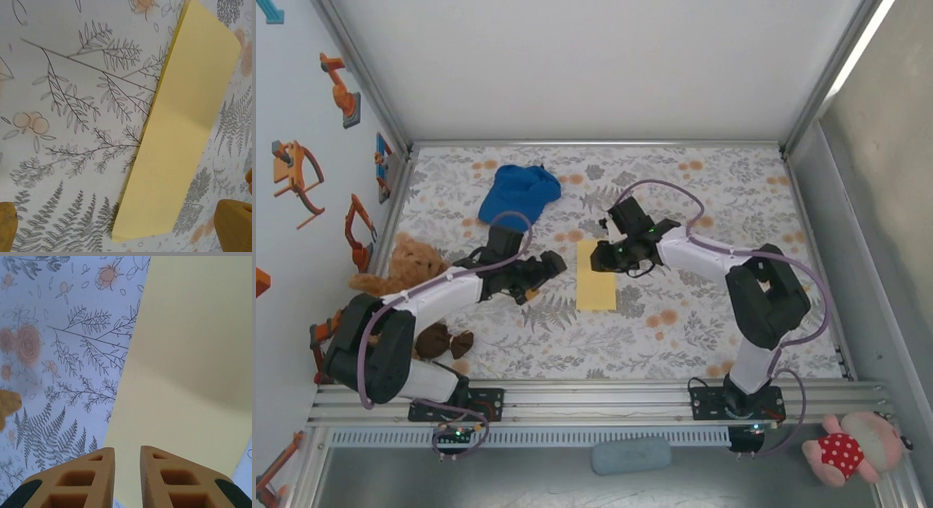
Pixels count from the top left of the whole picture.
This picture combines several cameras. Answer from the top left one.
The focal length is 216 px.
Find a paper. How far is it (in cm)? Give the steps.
Pixel: (184, 126)
Opposite edges: (140, 237), (216, 17)
Span in pixels = √((216 − 140)² + (237 − 17)²) = 233 px
True span ≈ 21.4 cm
Depth = focal length × true span / span in pixels = 216 × 21.4 / 233 = 19.8 cm
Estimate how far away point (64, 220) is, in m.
0.144
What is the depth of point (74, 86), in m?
0.122
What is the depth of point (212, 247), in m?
0.362
